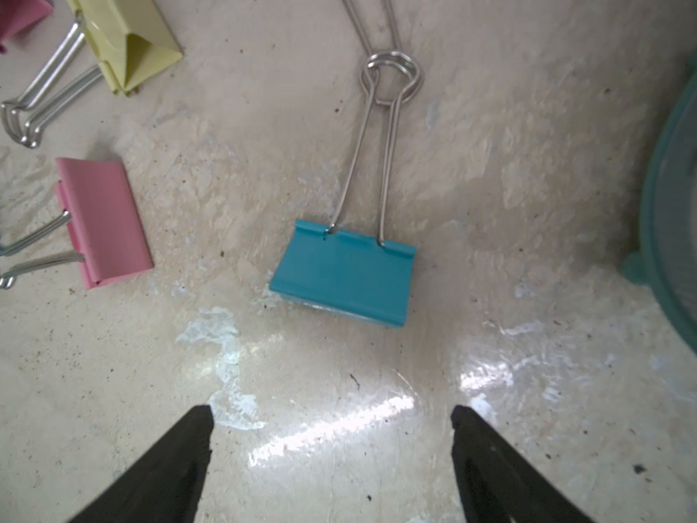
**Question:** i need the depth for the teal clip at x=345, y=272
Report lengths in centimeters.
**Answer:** About 11 cm from the camera.

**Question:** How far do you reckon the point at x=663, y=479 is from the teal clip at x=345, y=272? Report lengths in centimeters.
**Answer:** Roughly 15 cm in a straight line.

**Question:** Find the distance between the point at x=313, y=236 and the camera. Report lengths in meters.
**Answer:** 0.12 m, roughly.

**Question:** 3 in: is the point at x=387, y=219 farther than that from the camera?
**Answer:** Yep

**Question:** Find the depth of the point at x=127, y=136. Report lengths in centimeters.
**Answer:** Roughly 14 cm.

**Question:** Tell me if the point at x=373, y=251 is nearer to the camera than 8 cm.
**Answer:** Nope

